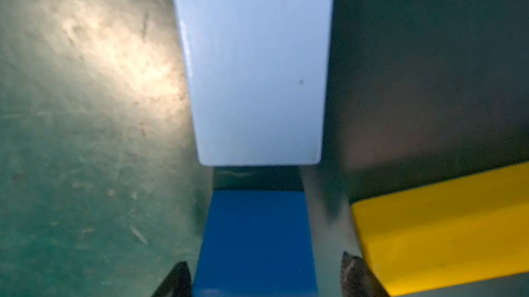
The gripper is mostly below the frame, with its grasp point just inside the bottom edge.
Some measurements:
- How much do the fingers need to go left or right to get in line with the light blue block @ x=251, y=15?
- left: 0.7 cm
- What is the current distance between the fingertips and the dark blue cube @ x=253, y=269?
- around 2.8 cm
- Where does the yellow block @ x=469, y=226 sit, left or right, with respect to the gripper?
- right
